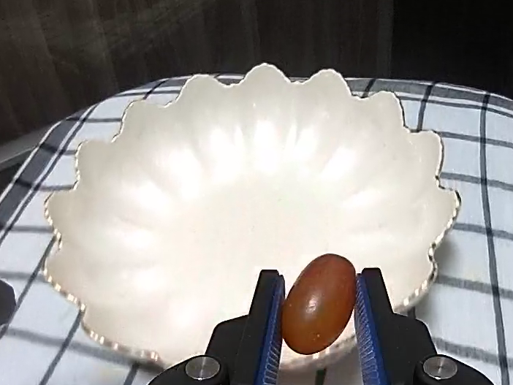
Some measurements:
Q1. Measured side to side, is the reddish-brown grape tomato at (318, 308) larger than 4 centimeters?
A1. no

Q2. Depth of the dish at (224, 183) from the viewer? Answer in centimetres. Roughly is fine. Just the number.
A2. 38

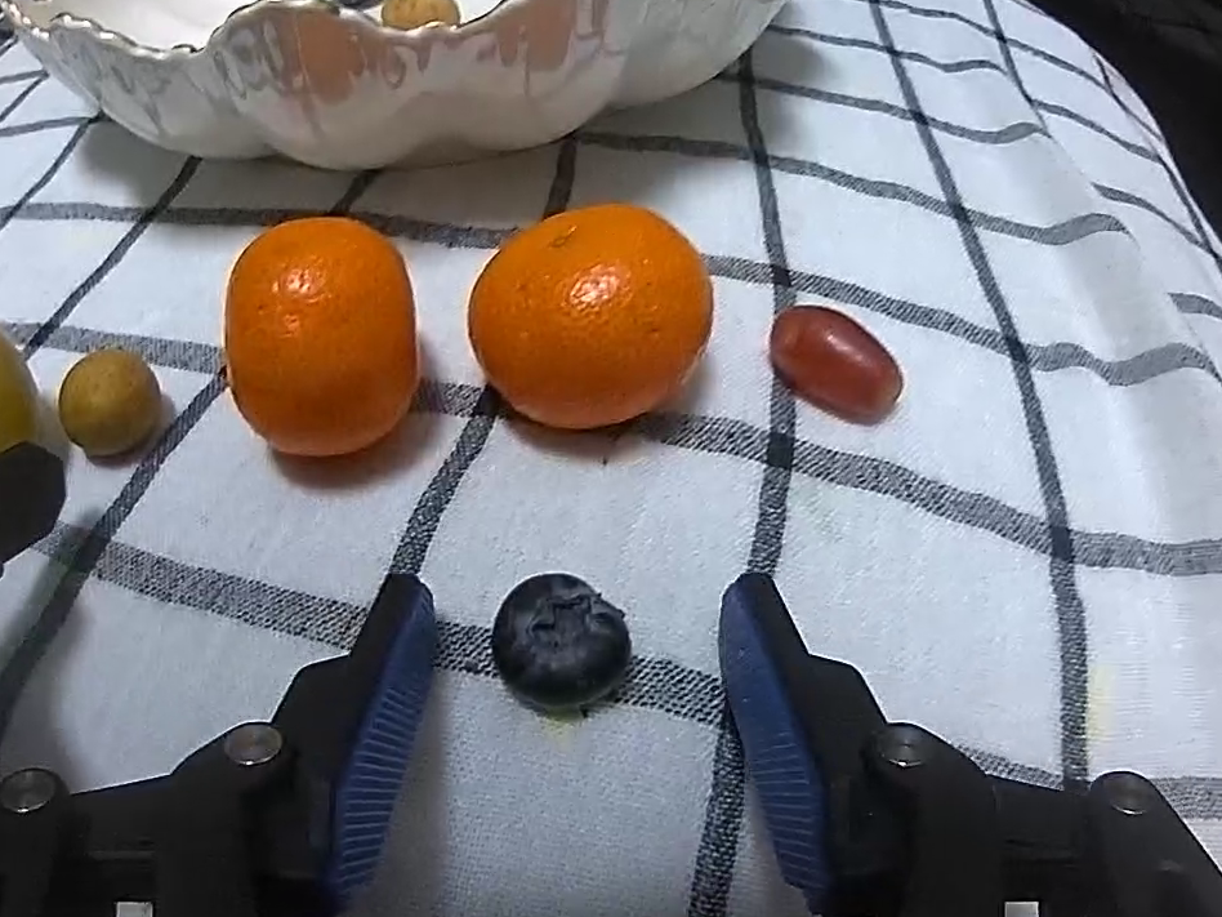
Q3. Measured side to side, is the blueberry at (561, 640) larger than 1 centimeter?
A3. yes

Q4. Depth of the blueberry at (561, 640) from the viewer? Answer in centimetres. Roughly is fine. Just the number.
A4. 11

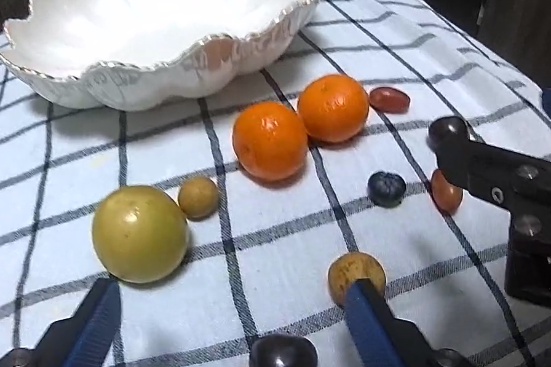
Q5. Measured side to side, is the yellow-green fruit at (139, 226) larger than 8.4 centimeters?
A5. no

Q6. Depth of the white scalloped bowl at (142, 32) from the viewer? Answer in centimetres. Roughly is fine. Just the number.
A6. 36

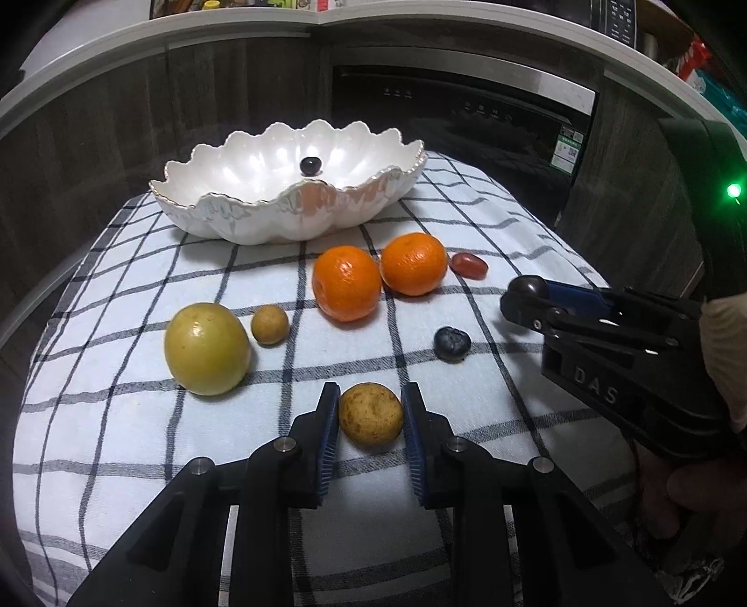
Q7. Depth of the yellow-green fruit at (206, 344) from the viewer? Answer in centimetres. Roughly is fine. Just the number.
A7. 12

